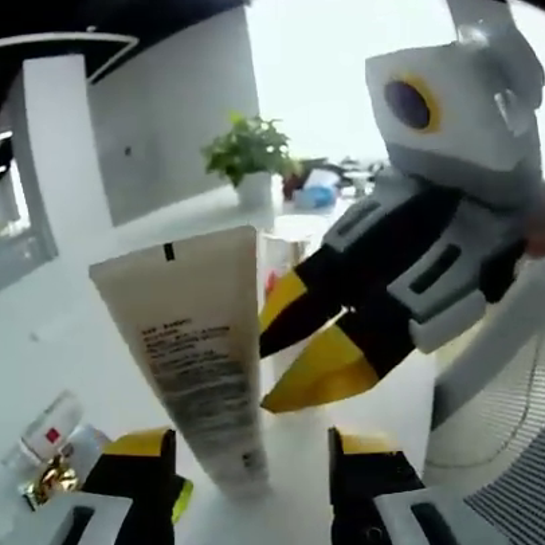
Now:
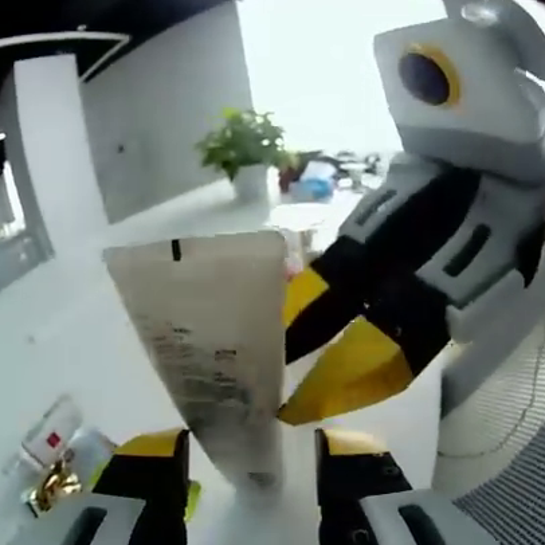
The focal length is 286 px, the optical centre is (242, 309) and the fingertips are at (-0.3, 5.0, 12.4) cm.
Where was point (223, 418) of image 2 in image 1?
[208, 419]
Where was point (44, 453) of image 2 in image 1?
[43, 447]
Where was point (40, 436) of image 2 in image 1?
[40, 432]
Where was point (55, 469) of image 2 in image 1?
[53, 463]
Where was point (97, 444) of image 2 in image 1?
[93, 440]
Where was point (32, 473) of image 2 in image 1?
[31, 467]
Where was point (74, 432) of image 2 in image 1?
[74, 428]
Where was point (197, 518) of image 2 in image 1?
[189, 515]
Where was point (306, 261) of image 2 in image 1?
[293, 267]
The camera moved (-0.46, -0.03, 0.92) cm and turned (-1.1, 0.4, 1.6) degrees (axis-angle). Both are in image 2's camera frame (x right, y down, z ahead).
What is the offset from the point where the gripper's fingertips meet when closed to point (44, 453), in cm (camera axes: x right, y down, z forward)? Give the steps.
In image 1: (43, 447)
Lens distortion: too large to triangulate
Depth ≈ 20.3 cm
Right of the camera ≈ -19.4 cm
Down from the camera ≈ 14.0 cm
Offset = (right, down, depth) − fingertips = (-19.4, 14.0, 20.3) − (-0.3, 5.0, 12.4) = (-19.1, 9.0, 7.9) cm
Between the fingers? no
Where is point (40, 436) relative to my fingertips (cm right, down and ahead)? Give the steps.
In image 1: (40, 432)
Lens distortion: too large to triangulate
Depth ≈ 20.8 cm
Right of the camera ≈ -19.9 cm
Down from the camera ≈ 12.5 cm
Offset = (right, down, depth) − fingertips = (-19.9, 12.5, 20.8) − (-0.3, 5.0, 12.4) = (-19.6, 7.5, 8.4) cm
Between the fingers? no
